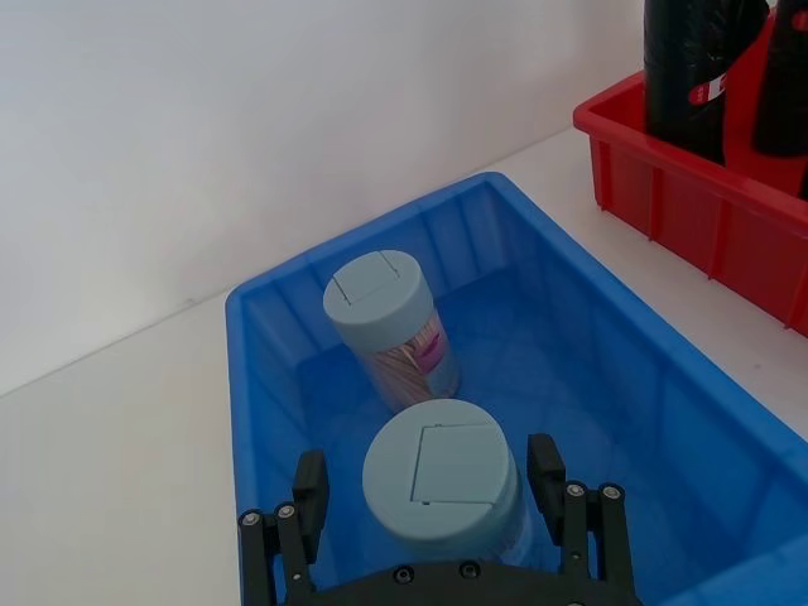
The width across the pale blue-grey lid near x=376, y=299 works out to 4.2 cm.
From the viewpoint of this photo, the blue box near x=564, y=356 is 26.6 cm away.
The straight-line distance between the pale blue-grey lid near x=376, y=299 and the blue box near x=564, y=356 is 11.8 cm.
